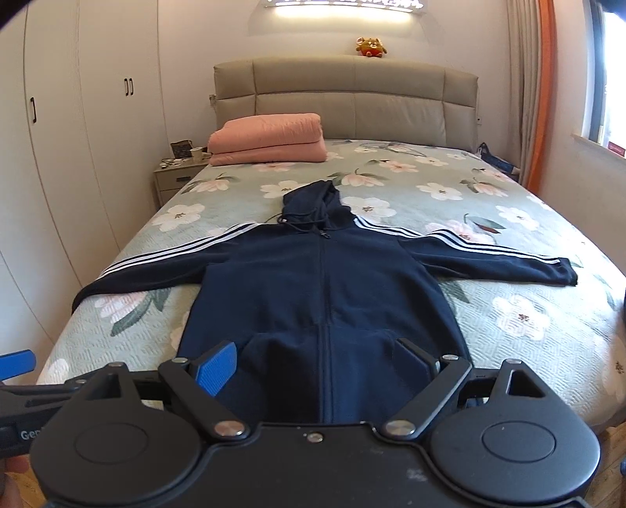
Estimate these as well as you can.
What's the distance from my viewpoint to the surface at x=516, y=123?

The surface at x=516, y=123 sits about 168.3 cm away.

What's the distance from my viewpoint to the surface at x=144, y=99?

The surface at x=144, y=99 sits about 150.4 cm away.

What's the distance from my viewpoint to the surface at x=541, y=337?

The surface at x=541, y=337 sits about 42.2 cm away.

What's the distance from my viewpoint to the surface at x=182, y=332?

The surface at x=182, y=332 sits about 48.7 cm away.

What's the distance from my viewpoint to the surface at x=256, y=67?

The surface at x=256, y=67 sits about 153.9 cm away.

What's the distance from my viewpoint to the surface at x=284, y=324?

The surface at x=284, y=324 sits about 48.7 cm away.

